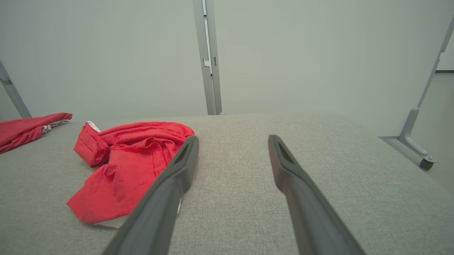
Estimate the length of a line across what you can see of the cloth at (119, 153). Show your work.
Real span ≈ 19.4 cm
Edge pixels: (73, 211), (145, 122)
Span in the image = √((145 − 73)² + (211 − 122)²) = 114 px
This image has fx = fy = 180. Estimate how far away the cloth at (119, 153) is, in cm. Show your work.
Distance from the camera = focal length × real span / span in the image = 180 × 19.4 / 114 = 30.6 cm
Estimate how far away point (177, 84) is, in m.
0.808
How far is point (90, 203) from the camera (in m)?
0.226
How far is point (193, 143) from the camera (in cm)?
10.1
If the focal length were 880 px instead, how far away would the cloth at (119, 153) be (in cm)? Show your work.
Distance from the camera = focal length × real span / span in the image = 880 × 19.4 / 114 = 149.8 cm
